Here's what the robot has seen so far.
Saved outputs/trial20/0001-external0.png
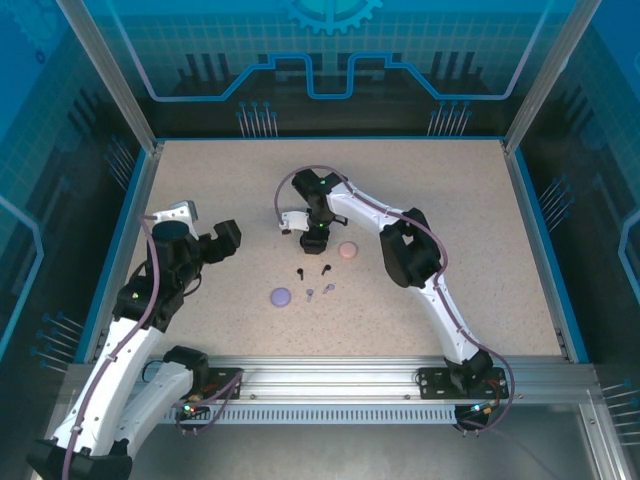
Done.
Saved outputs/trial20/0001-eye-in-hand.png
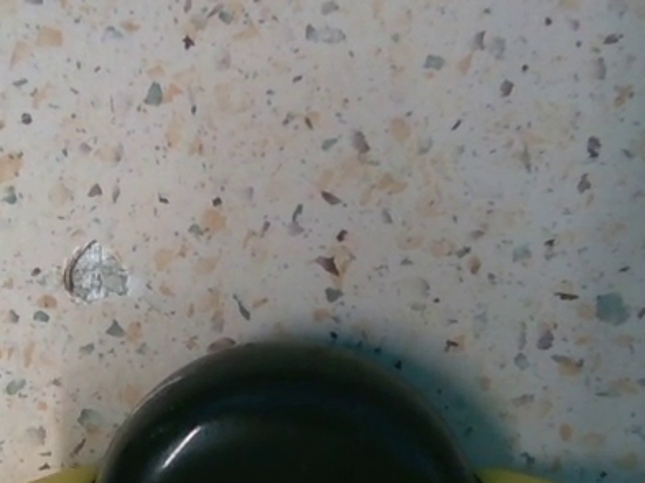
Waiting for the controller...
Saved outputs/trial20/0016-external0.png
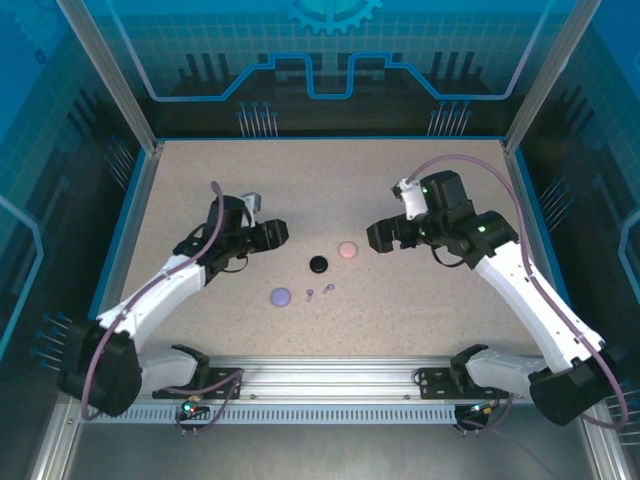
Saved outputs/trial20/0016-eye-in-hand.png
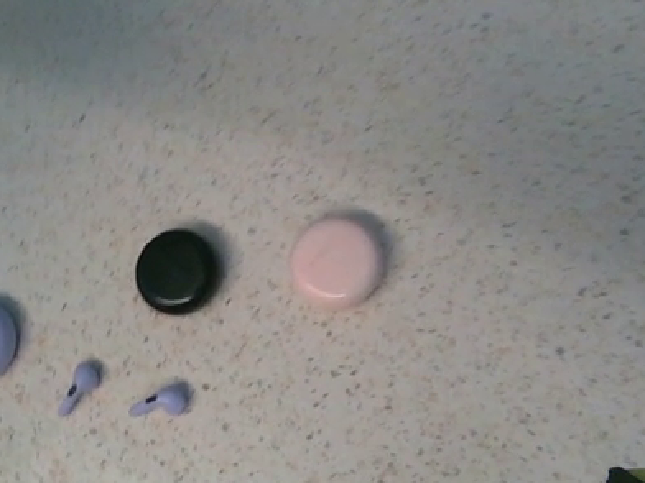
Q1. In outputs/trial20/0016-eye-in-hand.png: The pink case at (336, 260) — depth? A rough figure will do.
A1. 33 centimetres.

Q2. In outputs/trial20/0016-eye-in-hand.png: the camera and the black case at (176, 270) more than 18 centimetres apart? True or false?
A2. True.

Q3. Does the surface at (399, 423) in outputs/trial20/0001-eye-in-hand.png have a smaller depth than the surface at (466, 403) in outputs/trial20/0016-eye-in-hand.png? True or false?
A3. True.

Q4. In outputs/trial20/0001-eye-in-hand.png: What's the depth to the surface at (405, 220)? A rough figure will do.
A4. 9 centimetres.

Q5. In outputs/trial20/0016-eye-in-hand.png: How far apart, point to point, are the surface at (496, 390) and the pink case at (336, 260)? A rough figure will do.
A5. 10 centimetres.

